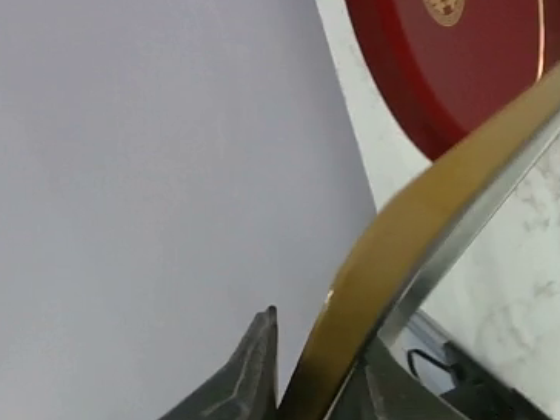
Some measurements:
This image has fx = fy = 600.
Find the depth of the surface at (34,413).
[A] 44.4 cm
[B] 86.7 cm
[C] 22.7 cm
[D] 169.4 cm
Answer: [B] 86.7 cm
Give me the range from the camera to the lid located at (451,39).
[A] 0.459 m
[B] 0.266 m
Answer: [A] 0.459 m
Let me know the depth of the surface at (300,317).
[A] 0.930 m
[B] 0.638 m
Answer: [A] 0.930 m
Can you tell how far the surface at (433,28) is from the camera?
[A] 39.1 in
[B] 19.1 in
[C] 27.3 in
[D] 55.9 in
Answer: [B] 19.1 in
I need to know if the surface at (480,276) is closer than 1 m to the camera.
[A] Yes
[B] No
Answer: [A] Yes
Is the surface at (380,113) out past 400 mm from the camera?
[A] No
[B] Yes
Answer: [B] Yes
